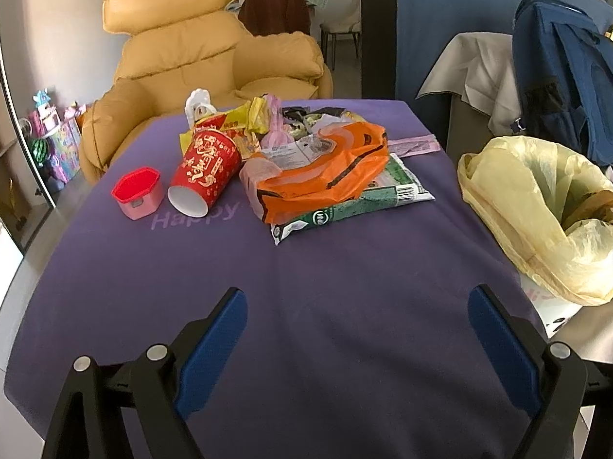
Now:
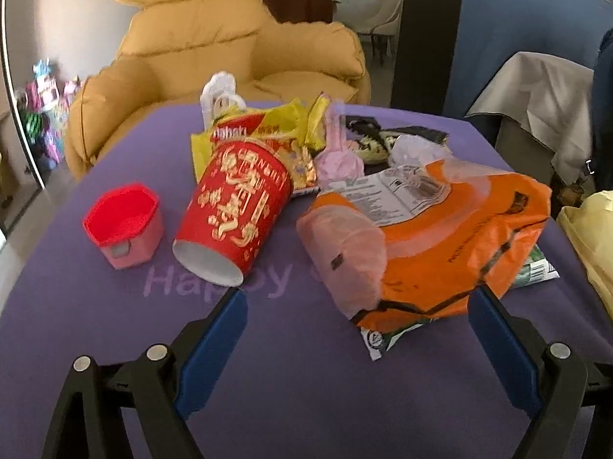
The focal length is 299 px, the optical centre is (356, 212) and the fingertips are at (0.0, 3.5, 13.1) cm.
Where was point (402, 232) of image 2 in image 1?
[300, 172]
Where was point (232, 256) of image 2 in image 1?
[199, 192]
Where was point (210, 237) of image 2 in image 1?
[187, 182]
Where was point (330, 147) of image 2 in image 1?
[271, 130]
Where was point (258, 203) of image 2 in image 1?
[215, 164]
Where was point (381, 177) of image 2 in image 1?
[297, 143]
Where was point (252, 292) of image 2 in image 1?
[214, 218]
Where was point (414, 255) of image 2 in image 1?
[302, 182]
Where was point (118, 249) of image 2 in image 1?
[135, 203]
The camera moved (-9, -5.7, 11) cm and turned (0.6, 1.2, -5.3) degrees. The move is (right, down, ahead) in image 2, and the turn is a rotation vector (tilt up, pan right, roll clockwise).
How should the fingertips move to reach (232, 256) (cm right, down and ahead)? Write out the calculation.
Same point in image 1: (199, 192)
Lens distortion: too large to triangulate
Estimated depth ≈ 15.6 cm
Right of the camera ≈ -6.9 cm
Down from the camera ≈ 2.5 cm
From the fingertips = (right, down, depth) - fingertips = (-6.9, 2.5, 15.6) - (0.0, 3.5, 13.1) = (-6.9, -1.0, 2.5) cm
Would closing now pinch that exact spot? no
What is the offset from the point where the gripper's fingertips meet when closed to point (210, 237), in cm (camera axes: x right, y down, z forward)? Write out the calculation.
Same point in image 1: (187, 182)
Lens distortion: too large to triangulate
Estimated depth ≈ 15.1 cm
Right of the camera ≈ -8.1 cm
Down from the camera ≈ 1.4 cm
From the fingertips = (right, down, depth) - fingertips = (-8.1, 1.4, 15.1) - (0.0, 3.5, 13.1) = (-8.1, -2.1, 2.0) cm
Would closing now pinch that exact spot? no
